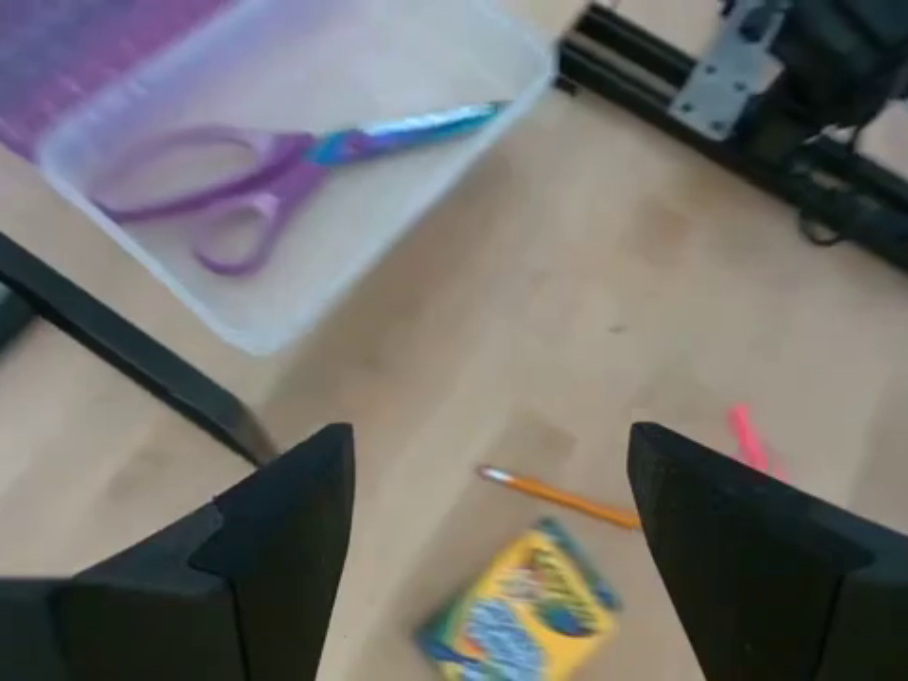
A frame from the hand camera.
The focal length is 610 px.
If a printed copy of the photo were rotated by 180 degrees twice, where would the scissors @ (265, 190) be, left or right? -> Left
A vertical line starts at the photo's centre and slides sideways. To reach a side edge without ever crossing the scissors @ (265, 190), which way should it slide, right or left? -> Right
